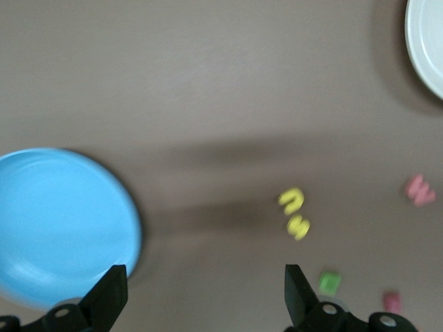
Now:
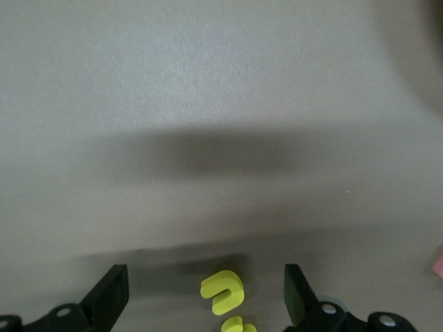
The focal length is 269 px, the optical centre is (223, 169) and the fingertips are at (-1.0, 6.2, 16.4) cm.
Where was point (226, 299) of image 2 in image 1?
[293, 204]
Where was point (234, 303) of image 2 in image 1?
[298, 207]
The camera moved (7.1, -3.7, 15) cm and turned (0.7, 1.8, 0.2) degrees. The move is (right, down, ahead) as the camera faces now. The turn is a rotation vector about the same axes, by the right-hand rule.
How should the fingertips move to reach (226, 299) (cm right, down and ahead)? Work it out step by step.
Match in image 1: (293, 204)
Lens distortion: small
Corrected for the turn = (293, 204) rotated by (-0.7, -1.8, -0.2) degrees = (284, 207)
Disparity in y = 207 − 299 = -92 px
Pixels from centre = 207 − 169 = 38 px
Depth = (focal length × move down − pixels from centre × move ahead) ÷ disparity = (269 × (-3.7) − 38 × 15) ÷ (-92) = (-995.3 − 570) ÷ (-92) = -1565.3 ÷ (-92) = 17.0 cm
Right of the camera = (x − centre x) × depth ÷ focal length = (226 − 223) × 17.0 ÷ 269 = 0.2 cm
Down from the camera = (y − centre y) × depth ÷ focal length = (299 − 169) × 17.0 ÷ 269 = 8.2 cm
From the fingertips = (right, down, depth) − fingertips = (0.2, 8.2, 17.0) − (-1.0, 6.2, 16.4) = (1.2, 2.0, 0.6) cm
Between the fingers? no
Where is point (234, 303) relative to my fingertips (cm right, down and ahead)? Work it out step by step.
Match in image 1: (298, 207)
Lens distortion: small
Corrected for the turn = (298, 207) rotated by (-0.7, -1.8, -0.2) degrees = (289, 210)
Disparity in y = 210 − 303 = -93 px
Pixels from centre = 210 − 169 = 41 px
Depth = (focal length × move down − pixels from centre × move ahead) ÷ disparity = (269 × (-3.7) − 41 × 15) ÷ (-93) = (-995.3 − 615) ÷ (-93) = -1610.3 ÷ (-93) = 17.3 cm
Right of the camera = (x − centre x) × depth ÷ focal length = (234 − 223) × 17.3 ÷ 269 = 0.7 cm
Down from the camera = (y − centre y) × depth ÷ focal length = (303 − 169) × 17.3 ÷ 269 = 8.6 cm
From the fingertips = (right, down, depth) − fingertips = (0.7, 8.6, 17.3) − (-1.0, 6.2, 16.4) = (1.7, 2.4, 0.9) cm
Between the fingers? no
